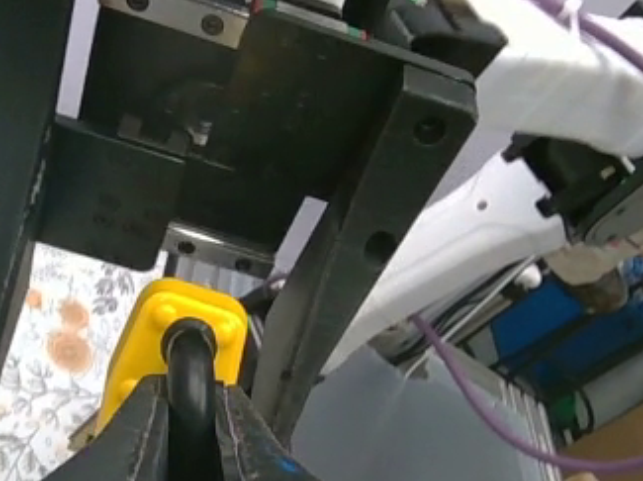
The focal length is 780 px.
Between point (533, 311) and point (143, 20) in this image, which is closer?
point (143, 20)

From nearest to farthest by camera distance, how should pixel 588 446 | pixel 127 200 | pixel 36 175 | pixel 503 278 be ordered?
pixel 36 175 < pixel 127 200 < pixel 503 278 < pixel 588 446

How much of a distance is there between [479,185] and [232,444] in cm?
44.3

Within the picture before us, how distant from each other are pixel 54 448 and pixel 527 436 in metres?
0.682

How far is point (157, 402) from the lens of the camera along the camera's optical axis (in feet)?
0.408

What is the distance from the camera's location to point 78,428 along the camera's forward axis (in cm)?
55.9

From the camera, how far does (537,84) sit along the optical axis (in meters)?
0.384

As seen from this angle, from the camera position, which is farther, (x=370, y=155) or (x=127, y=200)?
(x=127, y=200)

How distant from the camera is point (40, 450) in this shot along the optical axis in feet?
1.713

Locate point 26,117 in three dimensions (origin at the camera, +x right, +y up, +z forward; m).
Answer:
(-0.072, 0.030, 0.184)

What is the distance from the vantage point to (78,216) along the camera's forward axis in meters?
0.234

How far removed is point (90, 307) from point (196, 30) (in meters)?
0.489

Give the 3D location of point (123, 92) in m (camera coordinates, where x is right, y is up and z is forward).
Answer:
(-0.055, 0.041, 0.214)

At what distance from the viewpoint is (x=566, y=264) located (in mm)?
1754

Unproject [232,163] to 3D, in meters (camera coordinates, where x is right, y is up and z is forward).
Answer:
(-0.026, 0.022, 0.226)

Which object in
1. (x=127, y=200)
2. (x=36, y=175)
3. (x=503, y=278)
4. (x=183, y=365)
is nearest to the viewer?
(x=183, y=365)

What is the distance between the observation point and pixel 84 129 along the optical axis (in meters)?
0.215

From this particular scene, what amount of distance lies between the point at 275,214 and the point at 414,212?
49mm

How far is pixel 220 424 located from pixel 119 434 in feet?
0.055

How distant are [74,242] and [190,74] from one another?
0.070 m

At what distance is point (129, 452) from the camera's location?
0.099 m

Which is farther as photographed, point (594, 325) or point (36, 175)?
point (594, 325)

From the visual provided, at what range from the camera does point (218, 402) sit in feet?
0.414
